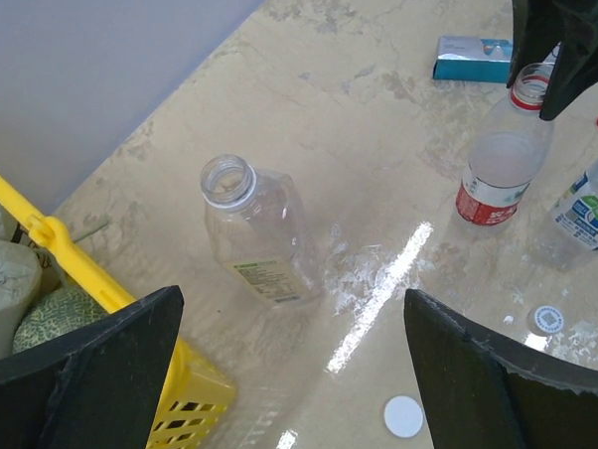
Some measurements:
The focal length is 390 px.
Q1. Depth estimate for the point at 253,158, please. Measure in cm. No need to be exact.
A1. 56 cm

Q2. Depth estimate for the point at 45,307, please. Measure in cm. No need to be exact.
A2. 37 cm

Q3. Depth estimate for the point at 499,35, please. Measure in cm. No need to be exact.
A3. 59 cm

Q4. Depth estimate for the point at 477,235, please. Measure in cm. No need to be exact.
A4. 46 cm

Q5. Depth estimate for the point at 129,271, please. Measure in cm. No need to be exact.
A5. 52 cm

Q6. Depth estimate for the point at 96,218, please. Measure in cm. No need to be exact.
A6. 56 cm

